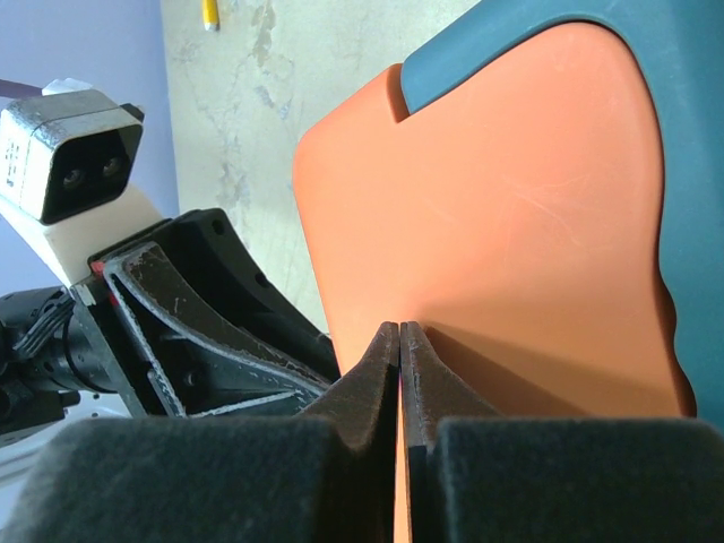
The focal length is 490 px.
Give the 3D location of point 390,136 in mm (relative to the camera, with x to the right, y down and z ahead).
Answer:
(8, -38, 138)

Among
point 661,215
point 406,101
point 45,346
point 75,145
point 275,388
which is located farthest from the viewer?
point 45,346

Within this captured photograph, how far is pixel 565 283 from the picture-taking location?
0.342 feet

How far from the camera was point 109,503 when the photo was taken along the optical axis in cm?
3.2

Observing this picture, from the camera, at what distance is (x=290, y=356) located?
0.227 meters

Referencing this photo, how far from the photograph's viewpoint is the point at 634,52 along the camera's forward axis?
0.083 meters

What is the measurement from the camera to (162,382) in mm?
212

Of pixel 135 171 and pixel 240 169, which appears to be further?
pixel 135 171

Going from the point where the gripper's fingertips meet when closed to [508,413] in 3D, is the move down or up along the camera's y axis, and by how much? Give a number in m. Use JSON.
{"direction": "down", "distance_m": 0.019}

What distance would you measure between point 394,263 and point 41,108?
0.139m

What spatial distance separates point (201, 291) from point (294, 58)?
292 mm

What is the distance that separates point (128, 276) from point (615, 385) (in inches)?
6.87

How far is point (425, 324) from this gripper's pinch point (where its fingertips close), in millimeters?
9

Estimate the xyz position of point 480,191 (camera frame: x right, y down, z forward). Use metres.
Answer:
(0.029, -0.019, 0.118)

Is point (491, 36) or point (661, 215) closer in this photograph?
point (661, 215)

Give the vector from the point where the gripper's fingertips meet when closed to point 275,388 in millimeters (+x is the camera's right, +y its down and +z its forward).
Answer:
(-49, 32, 65)

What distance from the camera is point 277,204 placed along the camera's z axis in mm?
530

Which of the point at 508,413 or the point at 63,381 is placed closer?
the point at 508,413

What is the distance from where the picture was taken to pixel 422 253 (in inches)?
5.45

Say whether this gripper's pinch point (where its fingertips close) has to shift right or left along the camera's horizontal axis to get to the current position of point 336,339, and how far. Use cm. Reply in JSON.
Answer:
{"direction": "left", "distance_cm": 2.1}

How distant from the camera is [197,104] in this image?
2.115ft

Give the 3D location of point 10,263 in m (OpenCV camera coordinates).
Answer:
(-0.474, -0.011, 0.705)

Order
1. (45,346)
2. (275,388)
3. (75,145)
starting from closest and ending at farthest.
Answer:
(75,145), (275,388), (45,346)

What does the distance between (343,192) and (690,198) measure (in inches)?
4.08

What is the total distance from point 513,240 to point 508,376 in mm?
35

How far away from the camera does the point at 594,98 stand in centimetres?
9.1

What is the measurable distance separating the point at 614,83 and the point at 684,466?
79mm
